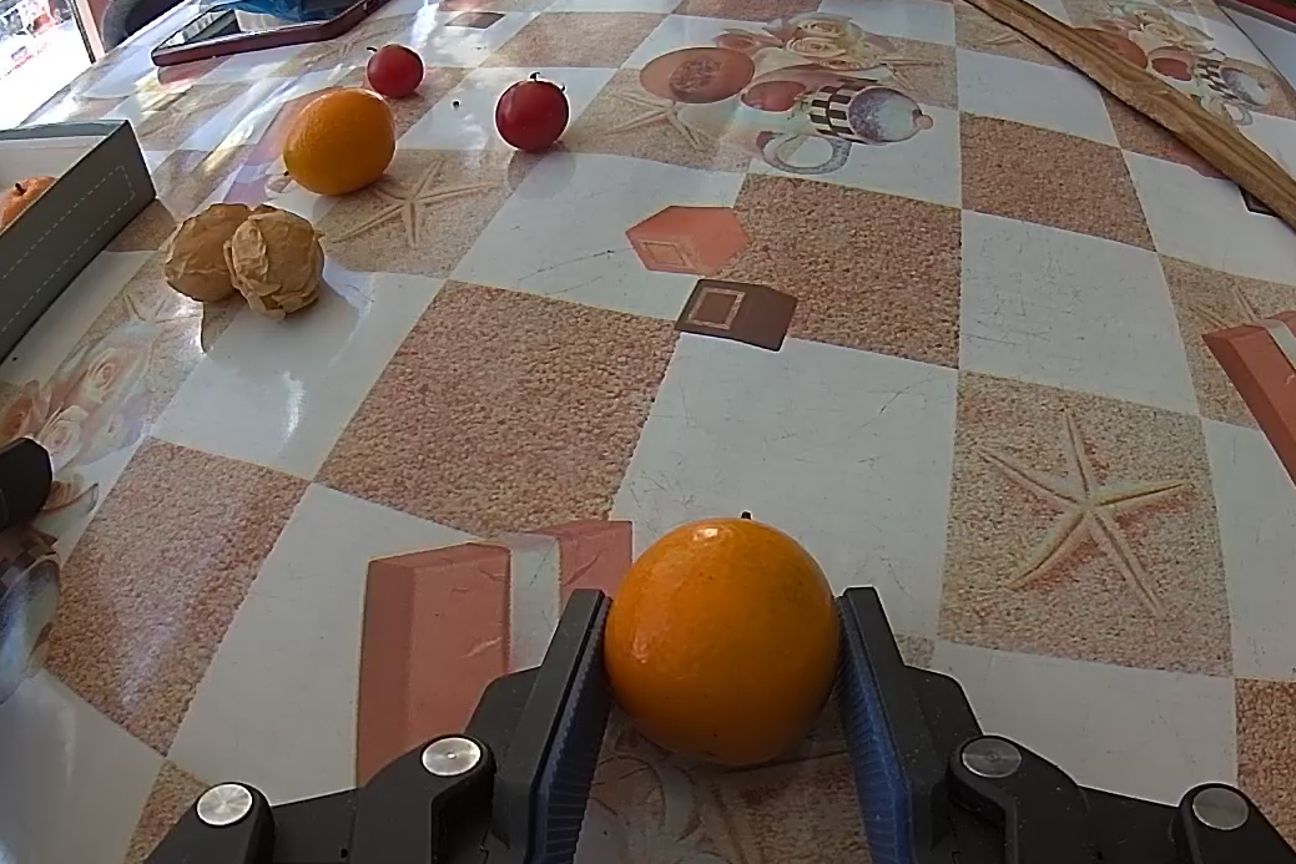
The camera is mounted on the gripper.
Question: Suppose the smooth orange fruit at (720, 622) gets towed away from the phone. Which side of the smooth orange fruit at (720, 622) is at the front, left or right?
Answer: Right

Question: Printing this photo line by line beginning at the top, would the phone start printing earlier than the smooth orange fruit at (720, 622)?
Answer: Yes

Question: Which direction, left or right, would you tug the phone to get it nearer the middle of the image?
Answer: Right

Question: A list sorted from nearest to farthest from the camera puts the phone before the smooth orange fruit at (720, 622). Is that order correct or wrong?
Answer: Wrong

Question: To get the smooth orange fruit at (720, 622) sharp after focusing on the phone, would the focus have to move closer in?
Answer: Yes

